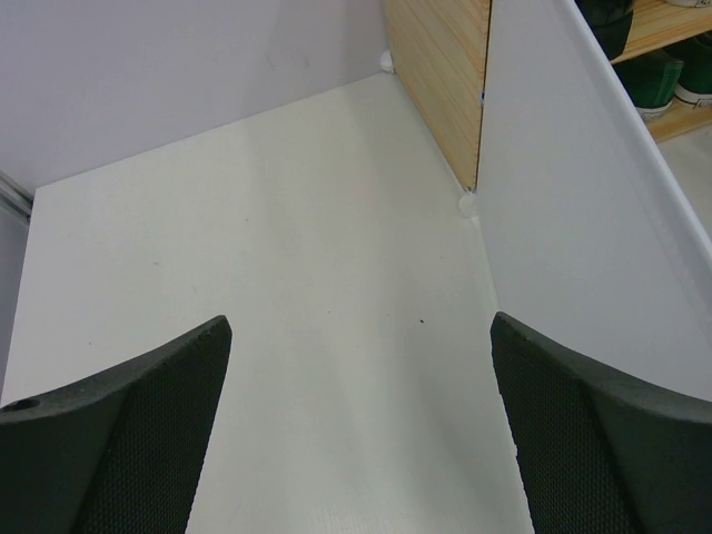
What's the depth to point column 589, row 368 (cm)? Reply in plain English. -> From the lens, point column 589, row 368 is about 9.6 centimetres away.
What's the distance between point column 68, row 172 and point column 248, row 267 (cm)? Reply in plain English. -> A straight line from point column 68, row 172 to point column 248, row 267 would be 36.8 centimetres long.
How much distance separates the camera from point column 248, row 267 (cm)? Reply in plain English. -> The distance from the camera to point column 248, row 267 is 53.9 centimetres.
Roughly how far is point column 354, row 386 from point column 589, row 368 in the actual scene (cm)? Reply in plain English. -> Measured in 3D, the distance from point column 354, row 386 to point column 589, row 368 is 36.7 centimetres.
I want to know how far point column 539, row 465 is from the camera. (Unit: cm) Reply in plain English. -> The range from the camera to point column 539, row 465 is 10.8 centimetres.
